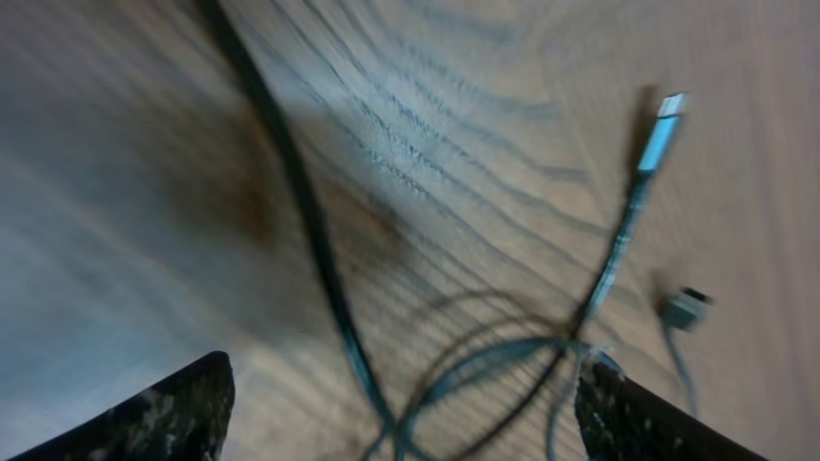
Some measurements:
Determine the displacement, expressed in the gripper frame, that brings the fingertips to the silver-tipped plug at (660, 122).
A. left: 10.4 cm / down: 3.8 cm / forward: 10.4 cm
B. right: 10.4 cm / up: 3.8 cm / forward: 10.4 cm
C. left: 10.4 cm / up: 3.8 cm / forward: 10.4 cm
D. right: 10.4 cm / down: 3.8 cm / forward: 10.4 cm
B.
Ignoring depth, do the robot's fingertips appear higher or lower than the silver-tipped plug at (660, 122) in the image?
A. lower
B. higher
A.
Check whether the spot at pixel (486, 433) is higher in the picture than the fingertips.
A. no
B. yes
A.
